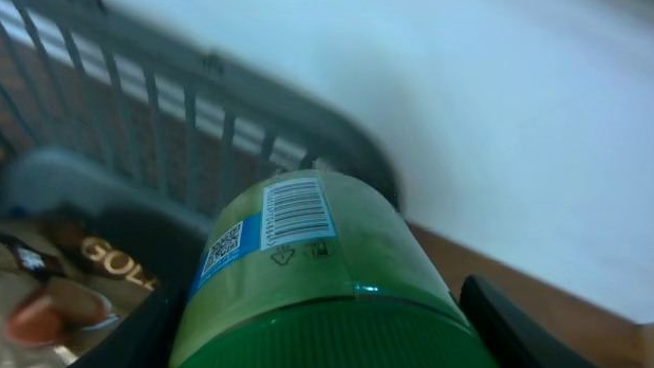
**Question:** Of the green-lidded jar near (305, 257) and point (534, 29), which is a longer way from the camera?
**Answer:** Point (534, 29).

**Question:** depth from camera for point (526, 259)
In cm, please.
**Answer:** 55.0cm.

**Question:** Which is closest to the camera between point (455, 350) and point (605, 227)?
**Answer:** Point (455, 350).

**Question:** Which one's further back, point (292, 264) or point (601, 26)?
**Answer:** Point (601, 26).

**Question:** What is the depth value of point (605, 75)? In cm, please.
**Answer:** 27.6cm.

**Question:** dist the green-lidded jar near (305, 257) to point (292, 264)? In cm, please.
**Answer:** 0.3cm.

